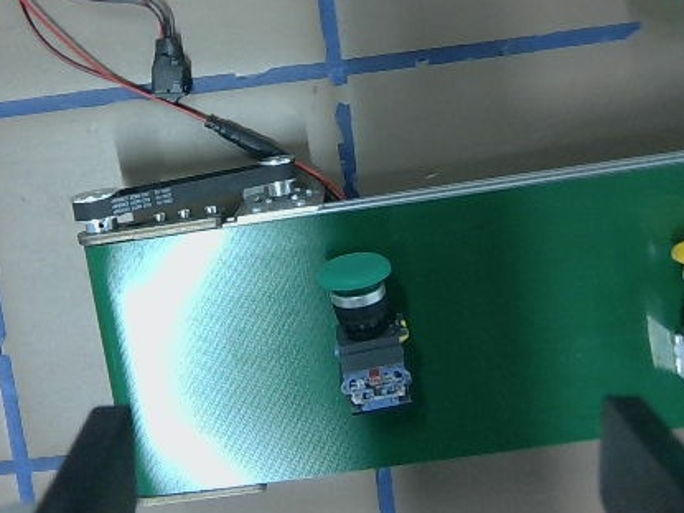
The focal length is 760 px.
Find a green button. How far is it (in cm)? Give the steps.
Pixel: (356, 271)
Endpoints: (318, 278), (389, 264)
Span in the image = sqrt((389 - 318)^2 + (278 - 264)^2) = 72 px
Actual span ≈ 3.8 cm
Depth = focal length * actual span / span in the image = 760 * 3.8 / 72 = 40.1 cm
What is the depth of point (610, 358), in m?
0.414
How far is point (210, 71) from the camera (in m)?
0.477
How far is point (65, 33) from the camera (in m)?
0.476
